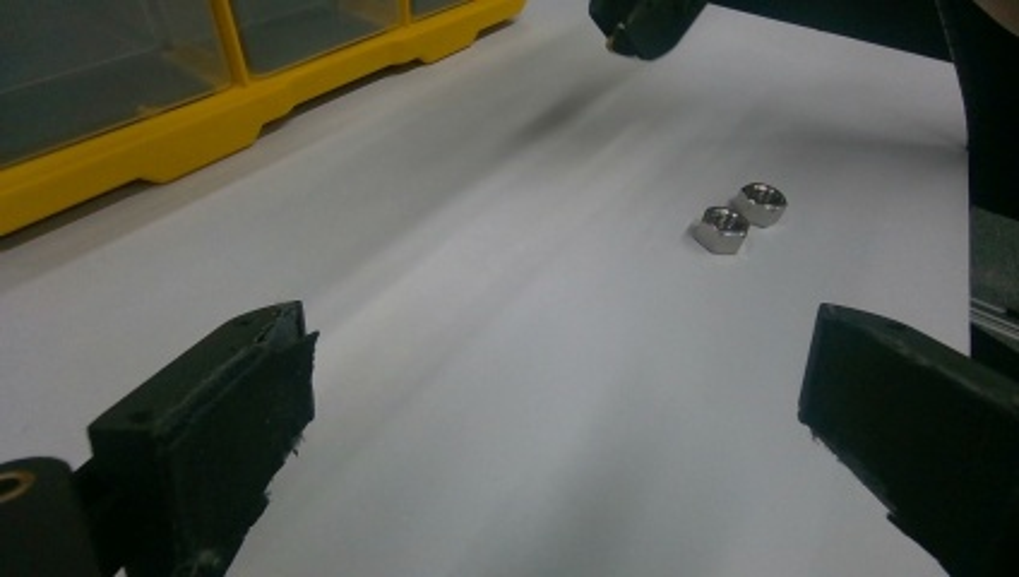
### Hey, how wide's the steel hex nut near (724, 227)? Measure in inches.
approx. 0.8 inches

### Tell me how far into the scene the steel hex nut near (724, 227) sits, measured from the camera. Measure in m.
approx. 0.242 meters

